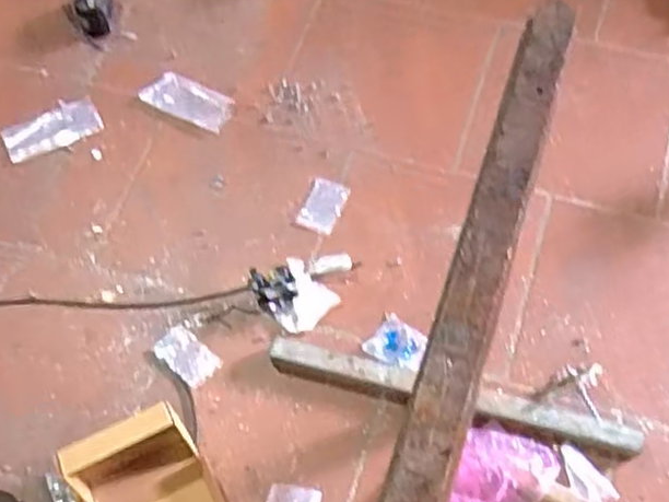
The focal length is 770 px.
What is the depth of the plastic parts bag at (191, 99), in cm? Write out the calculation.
Opposite edges: (147, 85), (228, 121)
Physical span ≈ 18.5 cm
Apparent span = √((228 - 147)² + (121 - 85)²) = 89 px
Distance from the camera = focal length × physical span / apparent span = 770 × 18.5 / 89 = 160.1 cm
